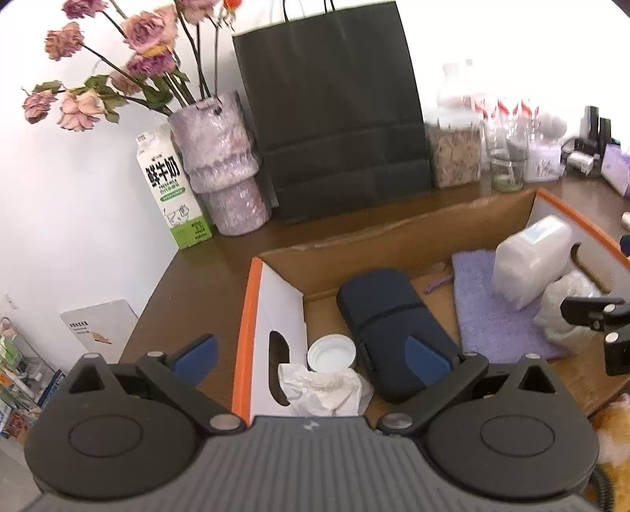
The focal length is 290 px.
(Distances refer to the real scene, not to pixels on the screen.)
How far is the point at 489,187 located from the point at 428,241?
0.263 meters

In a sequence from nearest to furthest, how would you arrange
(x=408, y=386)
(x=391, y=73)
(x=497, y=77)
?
(x=408, y=386) → (x=391, y=73) → (x=497, y=77)

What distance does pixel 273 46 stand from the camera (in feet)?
1.136

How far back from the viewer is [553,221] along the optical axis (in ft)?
0.686

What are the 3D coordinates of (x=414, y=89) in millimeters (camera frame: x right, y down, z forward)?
(152, -258, 363)

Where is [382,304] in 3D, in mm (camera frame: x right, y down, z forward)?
(60, 35, 246)

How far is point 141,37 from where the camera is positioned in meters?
0.234

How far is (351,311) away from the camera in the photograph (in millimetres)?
258

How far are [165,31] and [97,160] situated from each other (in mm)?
426

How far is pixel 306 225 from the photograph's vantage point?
483 millimetres

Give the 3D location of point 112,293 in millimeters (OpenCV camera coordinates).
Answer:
(-615, 92, 749)

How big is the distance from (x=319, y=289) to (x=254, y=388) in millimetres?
157

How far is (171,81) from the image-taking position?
1.140 feet

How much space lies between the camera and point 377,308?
0.245m

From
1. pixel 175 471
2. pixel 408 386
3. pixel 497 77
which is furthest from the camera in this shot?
pixel 497 77

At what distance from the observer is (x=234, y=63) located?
16.59 inches

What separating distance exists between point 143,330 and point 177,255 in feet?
0.658

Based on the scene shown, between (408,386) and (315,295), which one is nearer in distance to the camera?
(408,386)

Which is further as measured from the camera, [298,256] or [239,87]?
[239,87]

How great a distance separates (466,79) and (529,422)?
596mm

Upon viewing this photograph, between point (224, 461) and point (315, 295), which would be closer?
point (224, 461)

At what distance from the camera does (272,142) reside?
16.78 inches

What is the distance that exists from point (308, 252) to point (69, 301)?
3.279 ft
